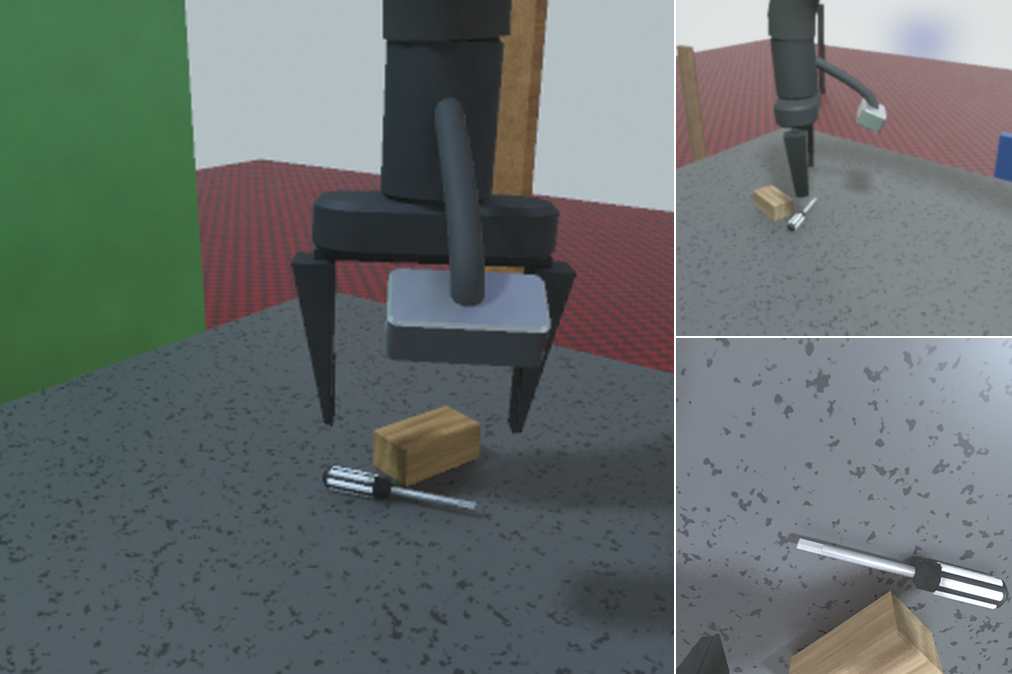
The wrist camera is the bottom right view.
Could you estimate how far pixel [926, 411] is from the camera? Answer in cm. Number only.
13

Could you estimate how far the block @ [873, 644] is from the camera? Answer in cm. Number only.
15

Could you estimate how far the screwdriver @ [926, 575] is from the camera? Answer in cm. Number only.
15

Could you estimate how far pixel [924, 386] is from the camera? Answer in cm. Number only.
13

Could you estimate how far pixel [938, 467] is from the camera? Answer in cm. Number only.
14

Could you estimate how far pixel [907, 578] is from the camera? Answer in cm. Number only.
16

